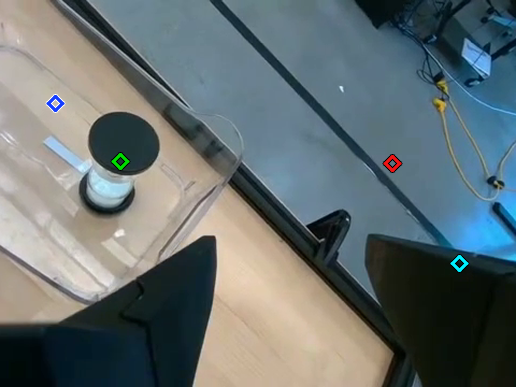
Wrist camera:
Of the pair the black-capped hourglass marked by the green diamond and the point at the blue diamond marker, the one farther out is the point at the blue diamond marker.
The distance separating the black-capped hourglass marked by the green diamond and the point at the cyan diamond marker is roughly 21.4 centimeters.
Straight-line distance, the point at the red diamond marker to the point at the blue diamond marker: 190.8 centimeters.
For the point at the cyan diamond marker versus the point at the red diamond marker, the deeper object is the point at the red diamond marker.
